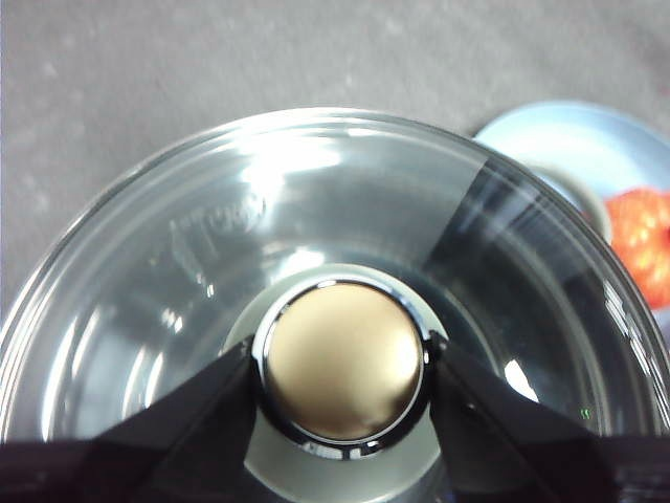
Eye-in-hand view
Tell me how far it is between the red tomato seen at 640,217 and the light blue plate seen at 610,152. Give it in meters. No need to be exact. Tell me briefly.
Somewhere around 0.10 metres.
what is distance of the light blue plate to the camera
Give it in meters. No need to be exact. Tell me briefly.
Around 0.38 metres.
